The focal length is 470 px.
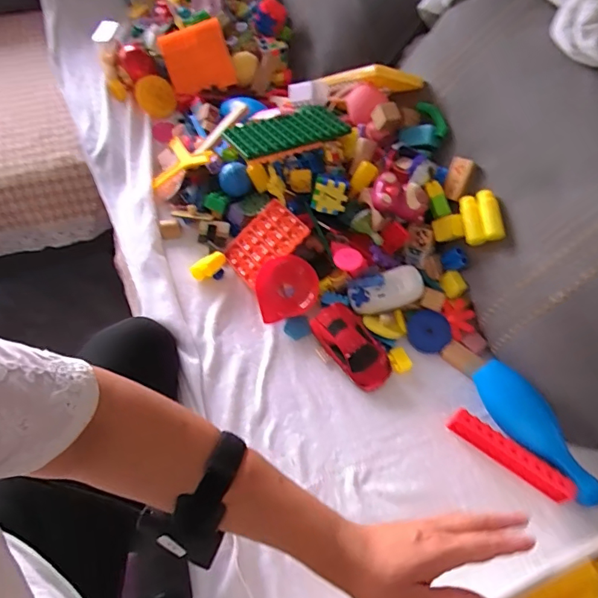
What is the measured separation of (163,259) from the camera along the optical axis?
736 mm

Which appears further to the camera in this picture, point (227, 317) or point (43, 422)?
point (227, 317)

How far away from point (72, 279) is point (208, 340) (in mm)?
581

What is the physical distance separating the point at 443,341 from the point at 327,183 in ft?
0.950

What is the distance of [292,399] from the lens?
2.097 feet

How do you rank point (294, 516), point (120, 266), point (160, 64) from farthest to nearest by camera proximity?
point (160, 64), point (120, 266), point (294, 516)

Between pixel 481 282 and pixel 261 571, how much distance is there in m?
0.461

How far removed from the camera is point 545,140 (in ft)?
2.025

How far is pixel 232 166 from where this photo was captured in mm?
770

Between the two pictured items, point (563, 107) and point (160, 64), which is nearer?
point (563, 107)

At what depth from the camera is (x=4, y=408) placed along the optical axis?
10.33 inches

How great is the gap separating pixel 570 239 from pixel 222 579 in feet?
1.884

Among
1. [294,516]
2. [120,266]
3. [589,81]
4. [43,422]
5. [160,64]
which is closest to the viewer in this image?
[43,422]

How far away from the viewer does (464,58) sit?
0.727m

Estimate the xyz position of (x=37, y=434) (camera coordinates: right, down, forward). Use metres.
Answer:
(-0.156, 0.081, 0.281)

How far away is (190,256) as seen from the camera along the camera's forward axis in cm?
76.1

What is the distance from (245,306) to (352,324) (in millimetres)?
162

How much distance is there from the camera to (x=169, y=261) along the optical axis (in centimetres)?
76.2

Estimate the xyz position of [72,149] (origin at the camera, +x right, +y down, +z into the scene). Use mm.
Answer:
(-428, -283, 885)

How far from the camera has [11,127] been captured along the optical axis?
90.4 cm

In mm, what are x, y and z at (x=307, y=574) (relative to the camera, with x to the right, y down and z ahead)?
(10, 312, 536)

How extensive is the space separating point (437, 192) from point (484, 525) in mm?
456
